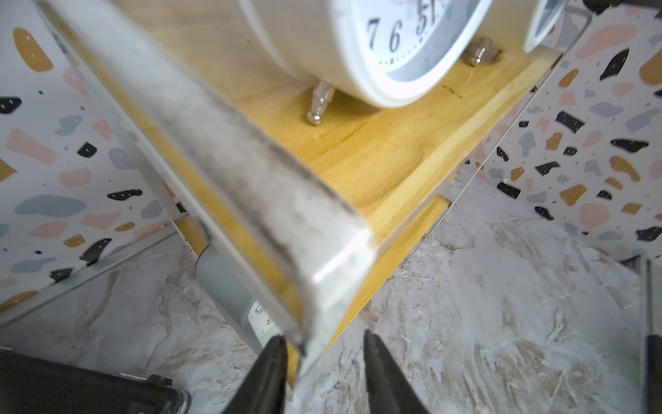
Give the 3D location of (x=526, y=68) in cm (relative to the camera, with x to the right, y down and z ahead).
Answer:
(13.0, -8.9, 15.0)

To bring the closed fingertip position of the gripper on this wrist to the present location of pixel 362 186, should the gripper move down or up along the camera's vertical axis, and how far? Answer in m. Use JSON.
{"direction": "up", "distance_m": 0.058}

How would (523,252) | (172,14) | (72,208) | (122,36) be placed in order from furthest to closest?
(523,252) → (72,208) → (172,14) → (122,36)

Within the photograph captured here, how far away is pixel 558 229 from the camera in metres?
0.552

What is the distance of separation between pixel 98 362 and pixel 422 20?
0.460 m

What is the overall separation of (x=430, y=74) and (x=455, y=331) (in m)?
0.412

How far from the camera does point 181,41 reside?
4.17 inches

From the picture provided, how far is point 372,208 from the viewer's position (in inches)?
2.52

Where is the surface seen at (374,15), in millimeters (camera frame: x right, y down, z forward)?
(14, -53, 65)

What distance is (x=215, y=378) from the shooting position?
302mm

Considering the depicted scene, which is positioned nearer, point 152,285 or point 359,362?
point 359,362

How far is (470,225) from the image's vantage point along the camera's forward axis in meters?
0.522

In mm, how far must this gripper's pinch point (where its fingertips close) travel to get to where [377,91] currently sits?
90

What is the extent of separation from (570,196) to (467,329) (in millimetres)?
463

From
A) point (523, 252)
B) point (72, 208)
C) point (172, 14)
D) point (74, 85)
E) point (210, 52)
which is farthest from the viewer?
point (523, 252)

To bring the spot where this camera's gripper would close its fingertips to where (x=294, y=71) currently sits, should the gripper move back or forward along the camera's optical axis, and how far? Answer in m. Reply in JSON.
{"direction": "back", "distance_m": 0.018}

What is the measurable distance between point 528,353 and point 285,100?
20.11 inches

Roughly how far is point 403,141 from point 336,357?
332mm

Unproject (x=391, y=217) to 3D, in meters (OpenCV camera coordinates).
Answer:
(0.018, 0.001, 0.063)

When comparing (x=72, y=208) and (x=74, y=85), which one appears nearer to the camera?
(x=74, y=85)

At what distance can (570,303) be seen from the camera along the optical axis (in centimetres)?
43.7

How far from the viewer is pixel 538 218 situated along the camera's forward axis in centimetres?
56.4

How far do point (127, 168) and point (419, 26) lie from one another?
1.388 ft

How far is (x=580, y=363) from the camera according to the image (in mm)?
375

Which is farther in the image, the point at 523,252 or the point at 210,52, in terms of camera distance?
the point at 523,252

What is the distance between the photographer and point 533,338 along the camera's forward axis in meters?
0.388

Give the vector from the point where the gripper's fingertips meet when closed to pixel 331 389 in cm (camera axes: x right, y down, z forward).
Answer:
(0.5, 16.9, 21.7)
